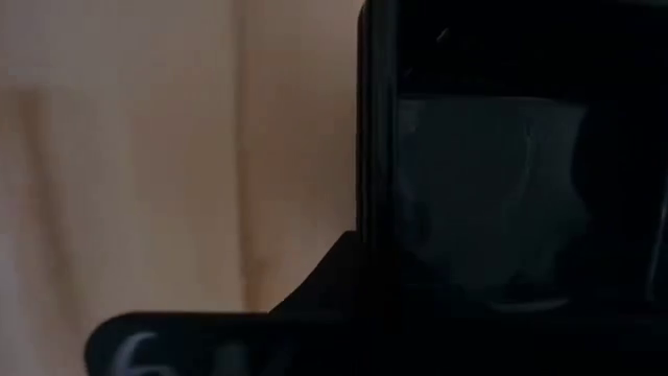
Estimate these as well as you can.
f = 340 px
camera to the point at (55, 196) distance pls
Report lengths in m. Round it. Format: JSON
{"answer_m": 0.14}
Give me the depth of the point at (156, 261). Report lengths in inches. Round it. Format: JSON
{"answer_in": 6}
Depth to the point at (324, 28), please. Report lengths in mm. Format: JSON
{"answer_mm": 129}
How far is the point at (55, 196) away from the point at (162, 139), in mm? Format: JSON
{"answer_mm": 50}
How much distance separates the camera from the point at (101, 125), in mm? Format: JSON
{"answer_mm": 131}
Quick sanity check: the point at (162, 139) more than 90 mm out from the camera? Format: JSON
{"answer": true}
